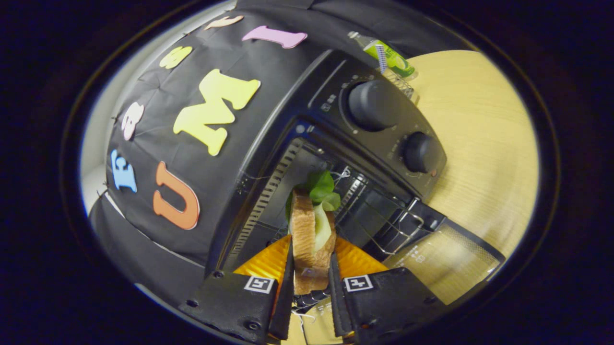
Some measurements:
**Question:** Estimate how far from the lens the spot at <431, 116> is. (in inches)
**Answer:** About 8.0 in from the camera.

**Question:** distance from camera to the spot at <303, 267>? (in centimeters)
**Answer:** Roughly 9.2 cm.

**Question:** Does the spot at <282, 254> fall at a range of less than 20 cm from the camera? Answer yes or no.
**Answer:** Yes.

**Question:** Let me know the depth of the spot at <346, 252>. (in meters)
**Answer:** I'd say 0.098 m.

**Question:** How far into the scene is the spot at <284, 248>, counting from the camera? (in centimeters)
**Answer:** I'd say 10.6 cm.

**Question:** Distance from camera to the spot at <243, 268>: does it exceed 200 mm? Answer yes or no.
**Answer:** No.

